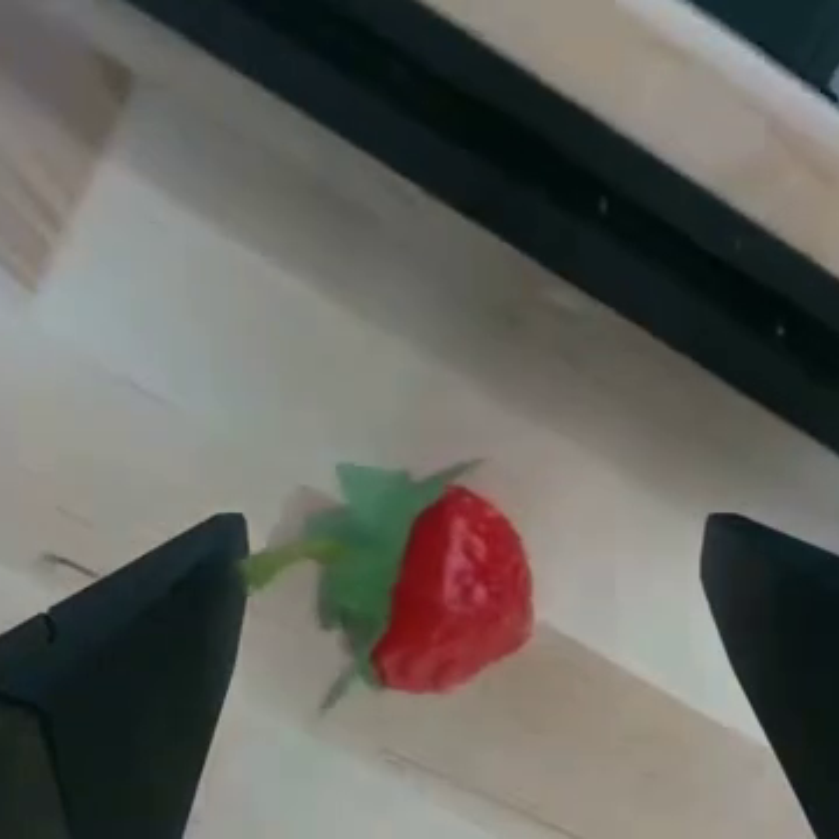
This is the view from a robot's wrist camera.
### Break down the path from the hand to the red strawberry at <441, 590> into its three gripper-frame parts. In inches, please.
About 0.3 in left, 0.8 in down and 0.9 in forward.

### Break down the path from the hand to the black rail at <663, 257> into its three gripper-frame parts. In inches, please.
About 1.1 in right, 1.5 in up and 1.2 in forward.

